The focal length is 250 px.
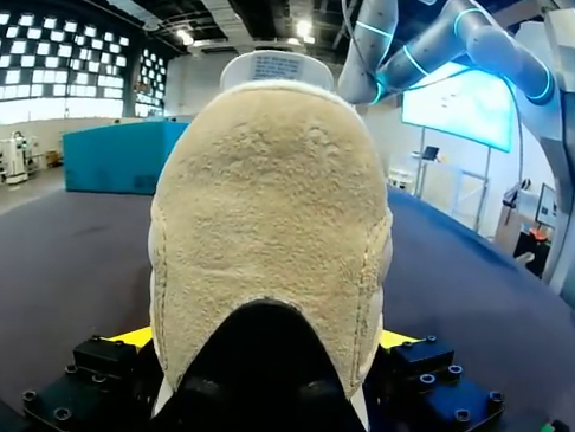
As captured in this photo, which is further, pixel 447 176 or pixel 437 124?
pixel 447 176

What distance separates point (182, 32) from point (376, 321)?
23.727 ft

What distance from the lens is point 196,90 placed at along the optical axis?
239.81 inches

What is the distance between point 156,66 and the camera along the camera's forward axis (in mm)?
5527

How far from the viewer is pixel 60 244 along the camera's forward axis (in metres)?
0.193

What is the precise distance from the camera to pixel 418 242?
332mm

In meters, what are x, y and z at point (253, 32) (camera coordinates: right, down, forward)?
(-0.724, -4.685, 5.075)

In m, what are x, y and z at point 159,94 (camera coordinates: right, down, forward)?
(-3.588, -3.606, 5.925)

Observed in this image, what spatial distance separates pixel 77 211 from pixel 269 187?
1.344 feet

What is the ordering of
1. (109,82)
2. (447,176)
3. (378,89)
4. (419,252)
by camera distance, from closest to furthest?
(419,252) < (378,89) < (447,176) < (109,82)

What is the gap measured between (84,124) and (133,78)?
1803mm

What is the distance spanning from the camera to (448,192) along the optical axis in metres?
3.156

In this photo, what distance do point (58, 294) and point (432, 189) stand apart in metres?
4.261

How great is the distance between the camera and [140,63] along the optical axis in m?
4.996

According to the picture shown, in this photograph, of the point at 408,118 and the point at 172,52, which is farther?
the point at 172,52

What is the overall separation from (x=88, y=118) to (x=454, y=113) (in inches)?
292.31

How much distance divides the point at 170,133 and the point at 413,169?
12.510 feet

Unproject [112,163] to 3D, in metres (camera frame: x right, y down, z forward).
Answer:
(-0.335, -0.108, 0.394)

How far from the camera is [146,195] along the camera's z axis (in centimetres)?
41.1

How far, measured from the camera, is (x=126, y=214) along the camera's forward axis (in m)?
0.307

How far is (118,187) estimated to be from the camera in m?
0.408

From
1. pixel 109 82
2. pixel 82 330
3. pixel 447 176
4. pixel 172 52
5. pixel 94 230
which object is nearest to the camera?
pixel 82 330

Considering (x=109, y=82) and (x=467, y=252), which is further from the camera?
(x=109, y=82)
